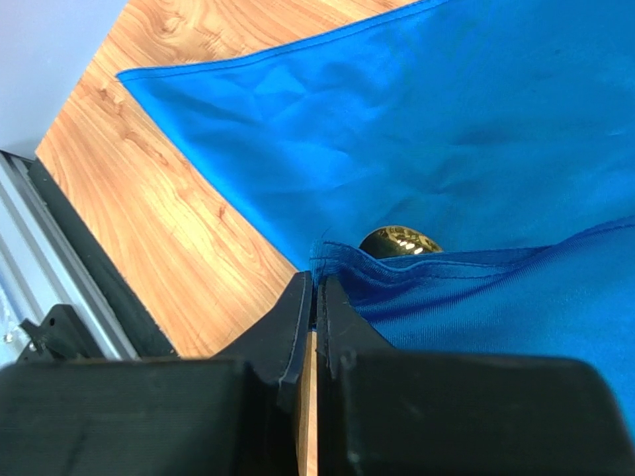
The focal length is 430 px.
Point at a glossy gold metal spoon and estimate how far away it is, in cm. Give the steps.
Location: (393, 240)
Endpoints: (359, 244), (428, 237)
Apparent size = √((428 - 359)² + (244 - 237)²) = 69 px
True size ≈ 3.3 cm
Distance from the camera = focal length · true size / apparent size = 430 · 3.3 / 69 = 20.6 cm
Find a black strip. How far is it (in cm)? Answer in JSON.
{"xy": [147, 338], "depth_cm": 29.4}
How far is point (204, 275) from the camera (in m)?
0.277
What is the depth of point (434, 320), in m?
0.189
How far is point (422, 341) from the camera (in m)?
0.188
